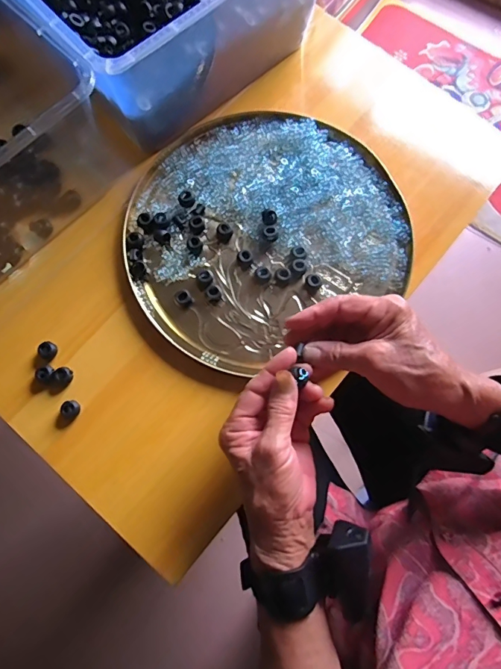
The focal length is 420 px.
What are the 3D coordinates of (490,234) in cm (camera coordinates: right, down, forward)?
(57.9, -24.0, 101.8)

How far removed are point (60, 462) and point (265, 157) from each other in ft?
1.24

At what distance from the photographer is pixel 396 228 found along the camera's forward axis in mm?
451

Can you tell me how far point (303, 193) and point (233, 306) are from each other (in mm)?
144

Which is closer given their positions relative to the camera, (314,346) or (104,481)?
(314,346)

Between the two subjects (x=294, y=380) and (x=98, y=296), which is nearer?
(x=294, y=380)

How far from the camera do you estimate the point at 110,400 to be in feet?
1.36

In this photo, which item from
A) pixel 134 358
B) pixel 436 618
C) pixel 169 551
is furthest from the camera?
pixel 134 358

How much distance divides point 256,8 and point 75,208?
0.27 m

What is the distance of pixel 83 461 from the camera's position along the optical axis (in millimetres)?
397

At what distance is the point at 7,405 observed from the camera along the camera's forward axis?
1.333 ft

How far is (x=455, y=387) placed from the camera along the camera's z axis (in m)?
0.32

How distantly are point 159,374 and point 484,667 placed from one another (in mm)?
330

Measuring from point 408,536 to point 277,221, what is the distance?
328 mm

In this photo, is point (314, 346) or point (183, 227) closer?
point (314, 346)

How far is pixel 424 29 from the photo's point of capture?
46.49 inches

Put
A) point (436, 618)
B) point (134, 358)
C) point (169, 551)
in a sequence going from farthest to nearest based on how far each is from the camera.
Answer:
point (134, 358)
point (169, 551)
point (436, 618)

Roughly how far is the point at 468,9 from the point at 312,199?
1.19 m

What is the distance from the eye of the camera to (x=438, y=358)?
12.49 inches

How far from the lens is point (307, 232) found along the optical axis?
44.9 centimetres

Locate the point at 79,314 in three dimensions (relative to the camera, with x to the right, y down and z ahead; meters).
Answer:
(-0.176, -0.020, 0.436)

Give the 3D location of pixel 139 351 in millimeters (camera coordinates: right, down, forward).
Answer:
(-113, 17, 427)

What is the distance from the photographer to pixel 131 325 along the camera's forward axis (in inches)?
17.03
